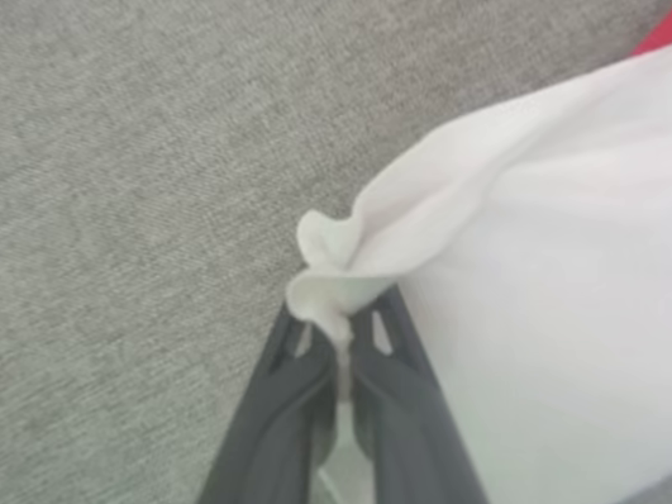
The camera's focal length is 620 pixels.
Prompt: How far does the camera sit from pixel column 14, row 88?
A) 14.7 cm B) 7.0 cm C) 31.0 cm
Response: A

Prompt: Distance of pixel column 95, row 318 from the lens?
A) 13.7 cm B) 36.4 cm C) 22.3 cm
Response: A

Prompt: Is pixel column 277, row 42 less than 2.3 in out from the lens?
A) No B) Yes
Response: A

